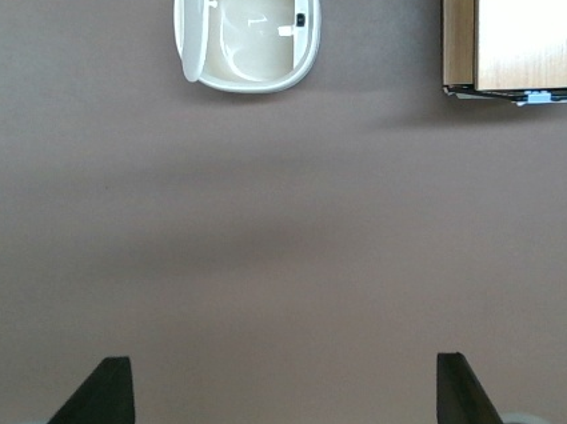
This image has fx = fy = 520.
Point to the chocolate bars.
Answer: I'd need a view that shows the chocolate bars, and this one doesn't.
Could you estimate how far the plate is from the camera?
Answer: I don't see the plate anywhere in the frame.
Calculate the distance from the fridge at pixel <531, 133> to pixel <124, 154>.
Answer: I can't find the fridge in this picture.
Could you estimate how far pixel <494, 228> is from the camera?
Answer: Its depth is about 0.614 metres.
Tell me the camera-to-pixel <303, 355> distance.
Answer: 0.684 metres, roughly.
